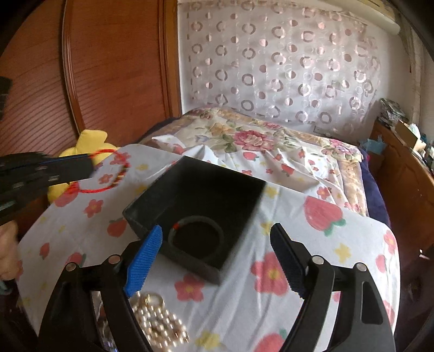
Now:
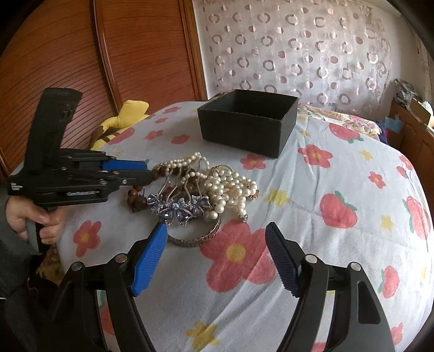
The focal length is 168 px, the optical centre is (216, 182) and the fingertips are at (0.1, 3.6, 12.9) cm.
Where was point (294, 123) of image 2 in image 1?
[257, 208]
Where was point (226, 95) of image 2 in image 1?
[172, 170]
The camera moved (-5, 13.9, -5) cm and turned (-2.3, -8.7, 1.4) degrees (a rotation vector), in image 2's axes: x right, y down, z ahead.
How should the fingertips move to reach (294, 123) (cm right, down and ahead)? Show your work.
In image 1: (257, 208)
Lens distortion: too large to triangulate
Depth ≈ 25.4 cm
Right of the camera ≈ 13.5 cm
Down from the camera ≈ -10.3 cm
Offset = (right, down, depth) − fingertips = (13.5, -10.3, 25.4) − (0.1, 3.6, 12.9) = (13.4, -13.9, 12.5) cm
Between the fingers? no
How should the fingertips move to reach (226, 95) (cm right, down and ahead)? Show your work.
In image 1: (172, 170)
Lens distortion: too large to triangulate
Depth ≈ 27.7 cm
Right of the camera ≈ 1.9 cm
Down from the camera ≈ -15.9 cm
Offset = (right, down, depth) − fingertips = (1.9, -15.9, 27.7) − (0.1, 3.6, 12.9) = (1.8, -19.5, 14.8) cm
Between the fingers? no
